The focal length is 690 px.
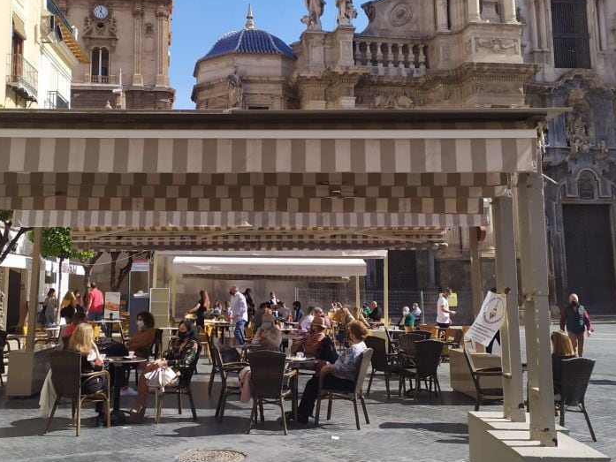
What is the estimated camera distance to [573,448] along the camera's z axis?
4.94 meters

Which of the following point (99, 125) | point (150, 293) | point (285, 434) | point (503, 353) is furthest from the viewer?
point (150, 293)

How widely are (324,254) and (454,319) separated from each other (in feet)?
36.5

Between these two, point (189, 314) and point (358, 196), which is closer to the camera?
point (358, 196)

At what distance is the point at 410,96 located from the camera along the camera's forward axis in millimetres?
30489

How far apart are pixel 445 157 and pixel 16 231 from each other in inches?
776

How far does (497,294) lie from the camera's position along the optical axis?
6284 mm

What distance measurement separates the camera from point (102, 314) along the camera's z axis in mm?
19260

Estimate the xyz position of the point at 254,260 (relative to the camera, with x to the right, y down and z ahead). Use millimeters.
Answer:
(-1416, 755, 18031)

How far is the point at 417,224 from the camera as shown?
11411 millimetres

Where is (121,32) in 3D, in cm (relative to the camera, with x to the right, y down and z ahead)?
(-1127, -1202, 4049)

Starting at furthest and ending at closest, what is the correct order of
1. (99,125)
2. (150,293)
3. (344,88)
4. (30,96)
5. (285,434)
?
(344,88), (30,96), (150,293), (285,434), (99,125)

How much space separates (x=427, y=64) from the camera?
101ft

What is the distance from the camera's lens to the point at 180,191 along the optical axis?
24.3ft

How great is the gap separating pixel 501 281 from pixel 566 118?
27.9m

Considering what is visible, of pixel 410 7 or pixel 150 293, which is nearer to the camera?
pixel 150 293

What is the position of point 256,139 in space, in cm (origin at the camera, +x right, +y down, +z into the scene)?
(-39, -69, 515)

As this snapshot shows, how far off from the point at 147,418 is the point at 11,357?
274 cm

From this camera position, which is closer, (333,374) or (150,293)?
(333,374)

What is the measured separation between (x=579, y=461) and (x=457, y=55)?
27.2m

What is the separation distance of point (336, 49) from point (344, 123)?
25.3 m

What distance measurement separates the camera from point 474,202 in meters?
8.01

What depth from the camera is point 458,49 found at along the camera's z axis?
2991 centimetres
